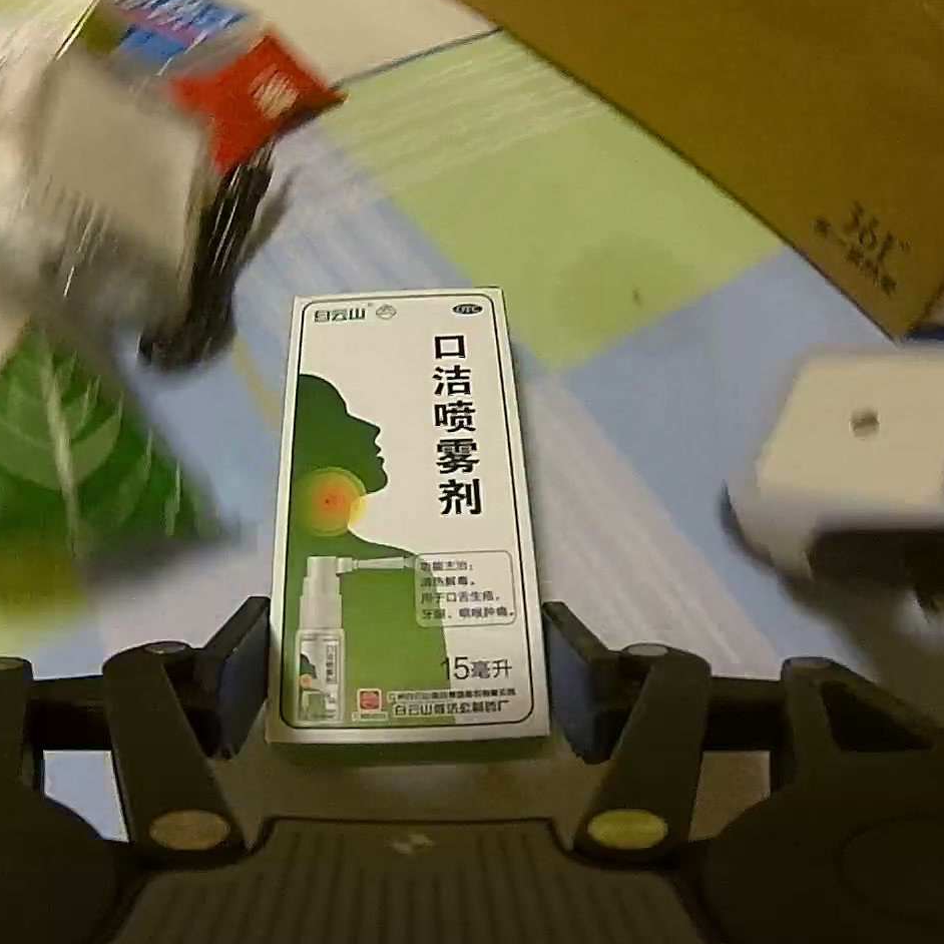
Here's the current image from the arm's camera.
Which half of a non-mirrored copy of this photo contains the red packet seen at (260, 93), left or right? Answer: left
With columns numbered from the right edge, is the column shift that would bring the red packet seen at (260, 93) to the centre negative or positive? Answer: negative
